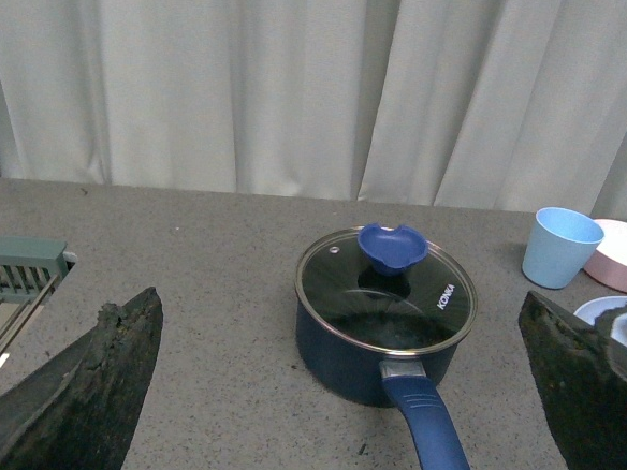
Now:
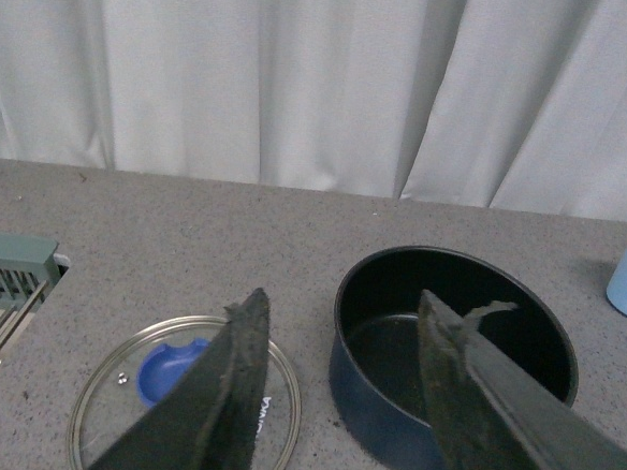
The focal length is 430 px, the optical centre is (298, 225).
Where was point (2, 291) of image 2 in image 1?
[19, 287]
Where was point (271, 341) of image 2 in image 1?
[243, 310]
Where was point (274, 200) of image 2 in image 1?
[248, 204]
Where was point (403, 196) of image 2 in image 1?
[359, 199]
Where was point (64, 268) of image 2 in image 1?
[72, 264]
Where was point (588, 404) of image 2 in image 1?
[496, 347]
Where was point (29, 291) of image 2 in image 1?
[40, 287]
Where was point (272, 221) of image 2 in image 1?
[246, 221]
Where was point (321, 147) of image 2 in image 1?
[287, 158]
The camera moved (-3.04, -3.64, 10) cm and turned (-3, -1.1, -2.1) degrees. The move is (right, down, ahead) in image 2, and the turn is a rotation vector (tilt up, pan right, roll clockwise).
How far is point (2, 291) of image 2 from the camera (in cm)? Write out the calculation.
Match in image 1: (19, 287)
Lens distortion: small
With the camera's turn undone = (19, 287) rotated by (3, 1.1, 2.1) degrees = (30, 254)
Disparity in y = 254 - 291 = -37 px
Pixels from centre = 254 - 225 = 29 px
Depth = (focal length · move down - pixels from centre · move ahead) / disparity = (430 · (-3.64) - 29 · 10) / (-37) = (-1565.2 - 290) / (-37) = -1855.2 / (-37) = 50.1 cm
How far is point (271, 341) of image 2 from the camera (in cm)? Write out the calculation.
Match in image 1: (243, 310)
Lens distortion: small
With the camera's turn undone = (243, 310) rotated by (3, 1.1, 2.1) degrees = (249, 285)
Disparity in y = 285 - 341 = -56 px
Pixels from centre = 285 - 225 = 60 px
Depth = (focal length · move down - pixels from centre · move ahead) / disparity = (430 · (-3.64) - 60 · 10) / (-56) = (-1565.2 - 600) / (-56) = -2165.2 / (-56) = 38.7 cm
